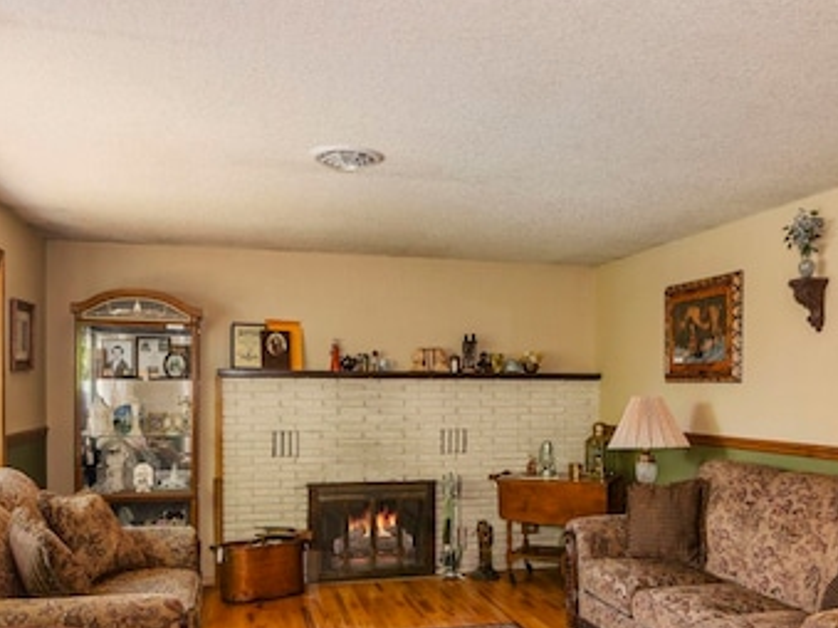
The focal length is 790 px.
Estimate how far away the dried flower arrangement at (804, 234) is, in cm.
400.0
